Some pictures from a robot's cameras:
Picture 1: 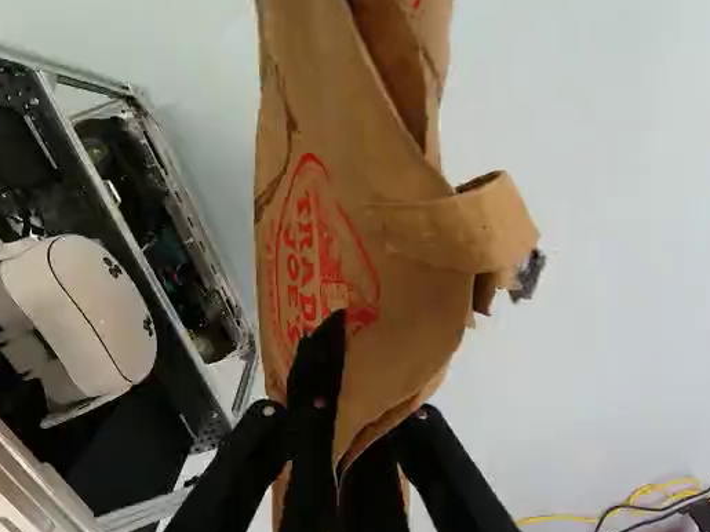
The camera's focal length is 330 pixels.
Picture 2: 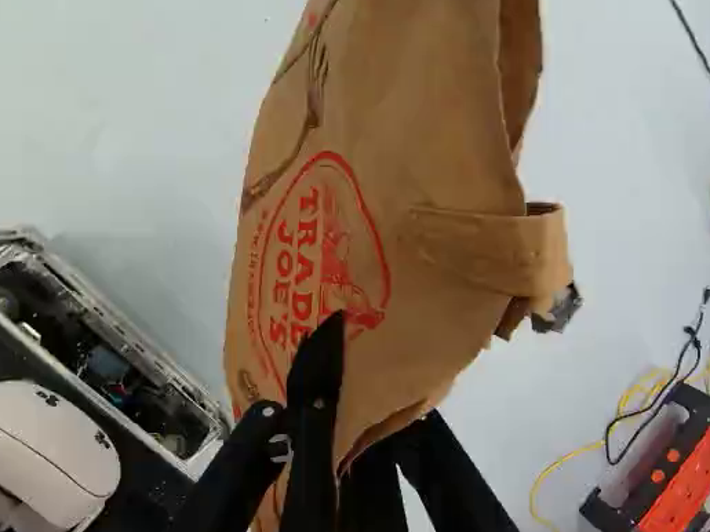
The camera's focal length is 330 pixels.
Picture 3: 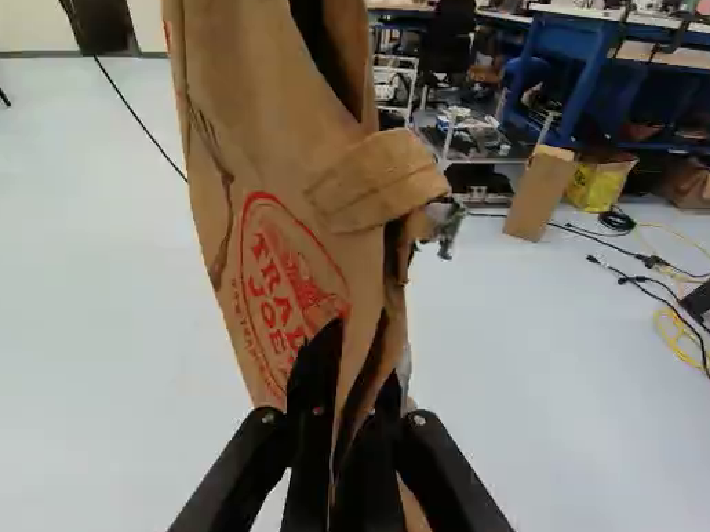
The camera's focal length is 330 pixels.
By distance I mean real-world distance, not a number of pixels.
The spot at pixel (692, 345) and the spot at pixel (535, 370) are 0.719 metres apart.
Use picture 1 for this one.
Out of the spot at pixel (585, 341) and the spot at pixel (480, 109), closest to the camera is the spot at pixel (480, 109).
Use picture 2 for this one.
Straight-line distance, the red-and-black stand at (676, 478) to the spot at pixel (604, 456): 0.259 metres.
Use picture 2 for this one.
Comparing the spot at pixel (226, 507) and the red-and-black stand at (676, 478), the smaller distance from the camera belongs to the spot at pixel (226, 507).
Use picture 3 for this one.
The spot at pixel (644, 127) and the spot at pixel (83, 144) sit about 3.957 metres from each other.
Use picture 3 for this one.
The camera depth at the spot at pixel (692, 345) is 1.334 metres.
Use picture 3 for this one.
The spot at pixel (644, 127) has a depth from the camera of 1.954 metres.
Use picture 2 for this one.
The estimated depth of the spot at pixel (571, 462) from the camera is 1.254 metres.
